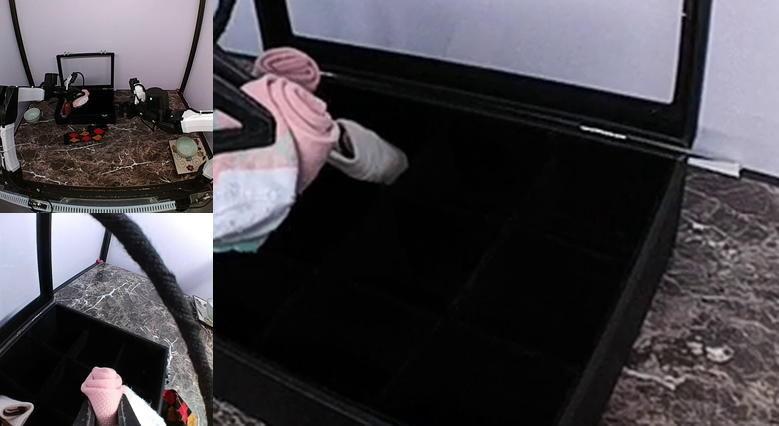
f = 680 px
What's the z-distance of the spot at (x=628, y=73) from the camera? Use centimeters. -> I'd estimate 44 cm.
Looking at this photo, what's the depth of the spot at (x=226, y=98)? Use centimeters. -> Somewhere near 30 cm.
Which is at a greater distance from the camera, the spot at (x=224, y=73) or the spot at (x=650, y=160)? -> The spot at (x=650, y=160) is further.
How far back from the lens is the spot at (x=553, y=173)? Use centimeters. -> Looks like 45 cm.
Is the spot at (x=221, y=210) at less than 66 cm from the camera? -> yes
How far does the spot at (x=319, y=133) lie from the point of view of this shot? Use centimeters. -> Close to 32 cm.
